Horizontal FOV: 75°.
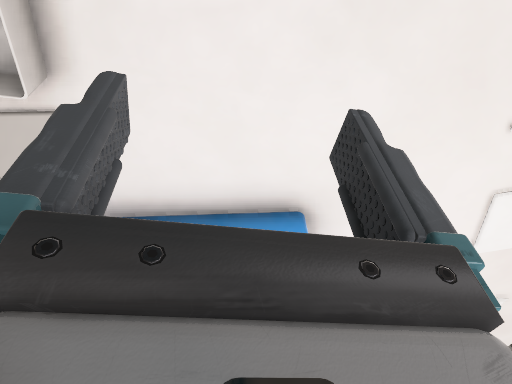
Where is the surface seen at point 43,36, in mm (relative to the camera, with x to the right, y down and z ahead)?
(-214, -156, 333)

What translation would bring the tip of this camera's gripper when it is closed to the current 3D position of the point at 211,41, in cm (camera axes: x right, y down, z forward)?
(-3.9, -12.4, 19.5)

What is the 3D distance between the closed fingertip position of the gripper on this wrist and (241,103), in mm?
255

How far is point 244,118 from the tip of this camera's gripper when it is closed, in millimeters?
265

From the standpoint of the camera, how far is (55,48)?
13.45 inches

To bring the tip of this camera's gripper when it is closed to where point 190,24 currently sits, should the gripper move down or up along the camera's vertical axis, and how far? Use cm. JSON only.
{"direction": "up", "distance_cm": 13.6}

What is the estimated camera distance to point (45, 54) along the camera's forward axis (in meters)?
0.345

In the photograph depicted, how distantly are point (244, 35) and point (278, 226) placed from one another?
26.7cm

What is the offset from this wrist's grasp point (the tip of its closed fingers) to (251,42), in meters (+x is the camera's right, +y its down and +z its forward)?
(0.003, -0.124, 0.198)

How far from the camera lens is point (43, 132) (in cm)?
9.6

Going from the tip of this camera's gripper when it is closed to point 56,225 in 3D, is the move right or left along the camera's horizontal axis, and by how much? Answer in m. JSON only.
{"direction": "left", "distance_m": 0.029}

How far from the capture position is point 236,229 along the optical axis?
0.227ft

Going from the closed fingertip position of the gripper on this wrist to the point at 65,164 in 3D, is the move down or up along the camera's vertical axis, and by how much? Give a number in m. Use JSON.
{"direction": "down", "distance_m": 0.025}

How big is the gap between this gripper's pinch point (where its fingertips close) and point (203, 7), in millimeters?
232

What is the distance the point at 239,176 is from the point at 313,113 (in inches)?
5.33

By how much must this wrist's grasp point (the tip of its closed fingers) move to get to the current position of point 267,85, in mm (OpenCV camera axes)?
(21, -90, 231)

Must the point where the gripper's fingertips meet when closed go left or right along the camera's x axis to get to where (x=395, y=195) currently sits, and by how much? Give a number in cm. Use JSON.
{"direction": "right", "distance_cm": 5.2}

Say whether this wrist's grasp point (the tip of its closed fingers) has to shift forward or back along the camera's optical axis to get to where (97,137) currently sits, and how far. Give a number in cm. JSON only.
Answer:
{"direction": "back", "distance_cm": 5.0}

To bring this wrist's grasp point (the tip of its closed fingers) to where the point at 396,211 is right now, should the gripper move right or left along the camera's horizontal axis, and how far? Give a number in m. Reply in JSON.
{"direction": "right", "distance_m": 0.051}

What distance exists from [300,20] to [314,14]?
1.5 cm
